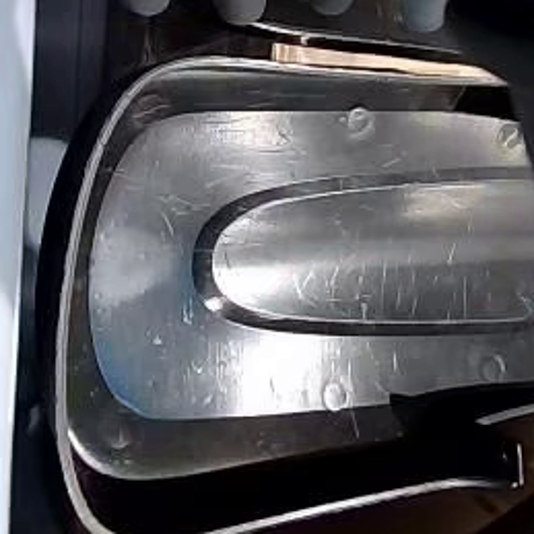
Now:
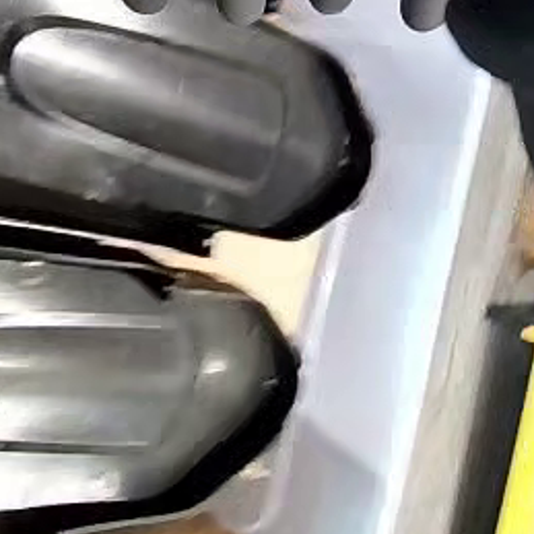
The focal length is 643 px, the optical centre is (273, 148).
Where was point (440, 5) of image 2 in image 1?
on the gripper
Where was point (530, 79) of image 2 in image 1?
on the gripper
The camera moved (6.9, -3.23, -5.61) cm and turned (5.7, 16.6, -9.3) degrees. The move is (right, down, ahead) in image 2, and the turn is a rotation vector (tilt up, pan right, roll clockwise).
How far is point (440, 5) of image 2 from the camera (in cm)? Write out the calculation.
Same point in image 1: it moves with the camera, so can't triangulate
Estimated depth: about 17.5 cm
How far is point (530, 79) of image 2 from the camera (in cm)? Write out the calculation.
Same point in image 1: it moves with the camera, so can't triangulate
Estimated depth: about 6.0 cm
